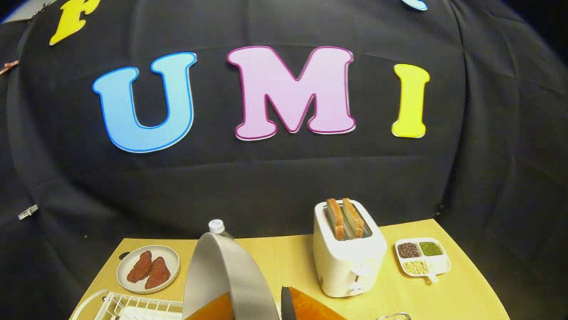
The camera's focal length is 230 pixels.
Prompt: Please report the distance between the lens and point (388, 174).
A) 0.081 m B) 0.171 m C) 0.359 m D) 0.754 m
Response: D

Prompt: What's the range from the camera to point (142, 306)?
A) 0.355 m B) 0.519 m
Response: A

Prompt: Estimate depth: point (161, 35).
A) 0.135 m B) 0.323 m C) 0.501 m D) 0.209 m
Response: C

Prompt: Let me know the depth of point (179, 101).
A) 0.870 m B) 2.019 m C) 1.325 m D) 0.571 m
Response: D

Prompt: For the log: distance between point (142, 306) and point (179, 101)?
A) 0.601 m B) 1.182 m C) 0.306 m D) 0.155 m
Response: A

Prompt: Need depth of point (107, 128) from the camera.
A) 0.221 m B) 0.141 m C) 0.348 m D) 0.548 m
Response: D

